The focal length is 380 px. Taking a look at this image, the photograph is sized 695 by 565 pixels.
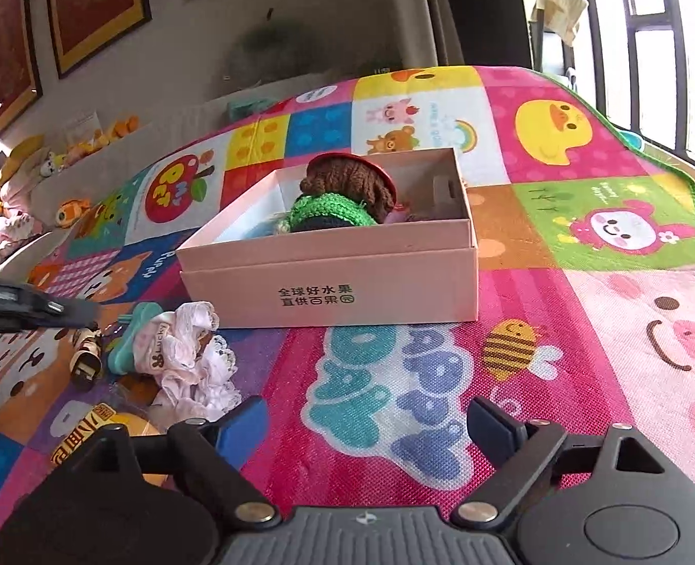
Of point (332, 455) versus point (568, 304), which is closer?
point (332, 455)

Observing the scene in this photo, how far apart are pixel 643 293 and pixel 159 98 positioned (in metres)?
1.764

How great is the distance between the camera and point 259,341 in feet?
0.836

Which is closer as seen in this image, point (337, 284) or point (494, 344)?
point (494, 344)

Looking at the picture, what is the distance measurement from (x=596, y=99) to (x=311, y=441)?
401.1 centimetres

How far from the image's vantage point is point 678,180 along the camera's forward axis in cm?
32.7

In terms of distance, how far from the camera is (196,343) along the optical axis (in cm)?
19.4

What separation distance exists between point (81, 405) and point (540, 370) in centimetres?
31.8

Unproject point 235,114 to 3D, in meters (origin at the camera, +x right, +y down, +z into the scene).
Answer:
(-0.366, -0.548, 1.104)

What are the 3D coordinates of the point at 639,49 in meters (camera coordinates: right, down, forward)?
(2.181, -1.874, 1.811)

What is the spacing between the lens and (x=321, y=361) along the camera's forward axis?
0.740ft

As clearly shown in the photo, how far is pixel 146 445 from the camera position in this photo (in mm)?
81

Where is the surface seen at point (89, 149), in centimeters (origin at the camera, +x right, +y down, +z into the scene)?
(-126.6, -67.4, 145.1)

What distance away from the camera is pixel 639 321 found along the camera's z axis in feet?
0.636

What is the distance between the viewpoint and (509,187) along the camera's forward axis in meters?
0.410

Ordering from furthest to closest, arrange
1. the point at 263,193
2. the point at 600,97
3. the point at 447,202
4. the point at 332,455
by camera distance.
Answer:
the point at 600,97, the point at 263,193, the point at 447,202, the point at 332,455

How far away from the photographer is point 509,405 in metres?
0.167

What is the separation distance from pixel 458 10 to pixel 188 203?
84.1 centimetres

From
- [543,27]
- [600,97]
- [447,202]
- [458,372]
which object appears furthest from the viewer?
[600,97]

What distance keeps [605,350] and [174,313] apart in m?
0.256

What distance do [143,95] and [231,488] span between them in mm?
1833

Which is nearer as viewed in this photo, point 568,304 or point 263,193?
point 568,304

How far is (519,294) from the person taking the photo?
9.48 inches
